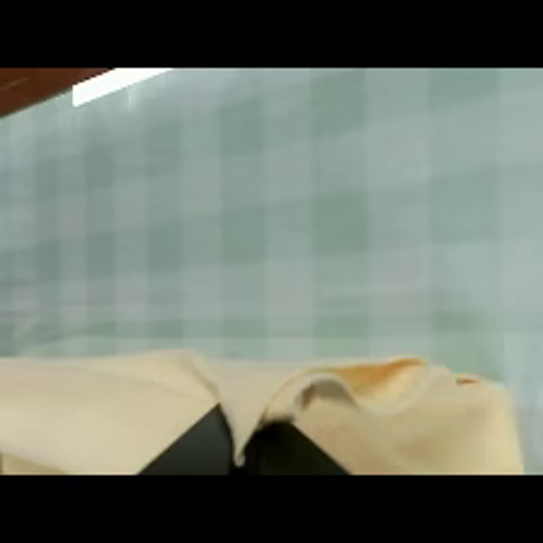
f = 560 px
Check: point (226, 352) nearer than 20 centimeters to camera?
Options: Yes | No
No

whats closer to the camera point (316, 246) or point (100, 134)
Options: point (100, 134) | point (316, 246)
point (316, 246)

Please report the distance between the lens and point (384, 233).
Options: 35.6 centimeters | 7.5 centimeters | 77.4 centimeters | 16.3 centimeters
35.6 centimeters

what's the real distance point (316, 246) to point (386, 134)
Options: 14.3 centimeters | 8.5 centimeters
8.5 centimeters

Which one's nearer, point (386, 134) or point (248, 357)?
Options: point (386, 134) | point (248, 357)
point (386, 134)

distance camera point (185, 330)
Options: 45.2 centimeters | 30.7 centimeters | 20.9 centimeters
45.2 centimeters

